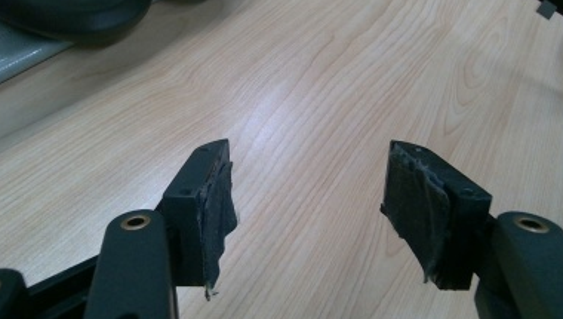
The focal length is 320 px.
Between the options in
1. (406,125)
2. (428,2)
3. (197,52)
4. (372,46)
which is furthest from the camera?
(428,2)

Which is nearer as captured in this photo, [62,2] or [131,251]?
[131,251]

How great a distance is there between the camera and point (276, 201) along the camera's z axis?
0.197m

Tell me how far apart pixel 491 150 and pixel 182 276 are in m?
0.287

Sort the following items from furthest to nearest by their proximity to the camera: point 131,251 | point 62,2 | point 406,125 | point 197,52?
point 406,125 > point 197,52 > point 62,2 > point 131,251

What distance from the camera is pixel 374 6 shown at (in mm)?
334

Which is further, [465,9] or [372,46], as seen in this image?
[465,9]

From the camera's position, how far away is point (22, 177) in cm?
16.4

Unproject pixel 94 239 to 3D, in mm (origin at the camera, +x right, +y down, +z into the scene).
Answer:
(-95, 40, 159)

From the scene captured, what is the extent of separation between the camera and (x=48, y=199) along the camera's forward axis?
16.2 cm

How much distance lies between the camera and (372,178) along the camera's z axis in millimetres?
226

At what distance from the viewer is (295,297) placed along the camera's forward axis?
17.3 centimetres

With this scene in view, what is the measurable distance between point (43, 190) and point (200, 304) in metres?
0.101

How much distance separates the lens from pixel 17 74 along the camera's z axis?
7.47 inches

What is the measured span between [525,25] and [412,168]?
0.451 meters

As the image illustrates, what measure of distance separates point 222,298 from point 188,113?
0.382 feet

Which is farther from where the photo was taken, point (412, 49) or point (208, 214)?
point (412, 49)

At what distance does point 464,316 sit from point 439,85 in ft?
0.650

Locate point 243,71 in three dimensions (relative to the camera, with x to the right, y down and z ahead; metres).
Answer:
(-0.029, -0.066, 0.241)

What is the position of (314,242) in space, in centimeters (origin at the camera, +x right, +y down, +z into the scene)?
(2.0, 4.9, 19.1)

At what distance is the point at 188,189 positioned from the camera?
0.075 m

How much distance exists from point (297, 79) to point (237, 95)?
0.172ft

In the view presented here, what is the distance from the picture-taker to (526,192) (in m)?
0.264
